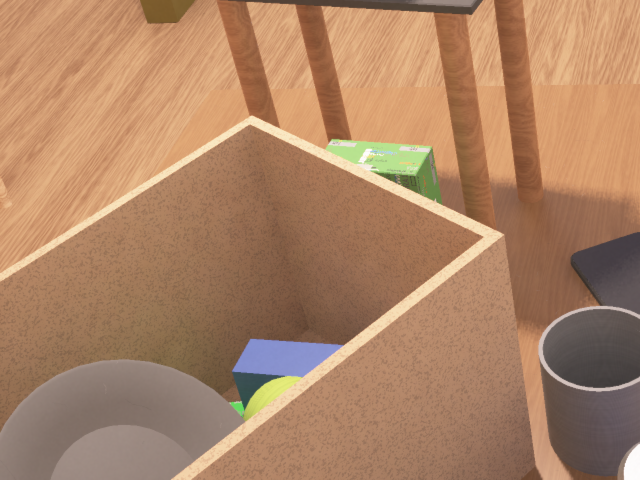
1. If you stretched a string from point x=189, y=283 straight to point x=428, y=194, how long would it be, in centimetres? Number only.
19.9
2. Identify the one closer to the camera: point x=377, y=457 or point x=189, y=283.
point x=377, y=457
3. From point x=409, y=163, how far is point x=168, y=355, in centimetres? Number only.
24.5
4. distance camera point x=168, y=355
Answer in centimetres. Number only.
90.2
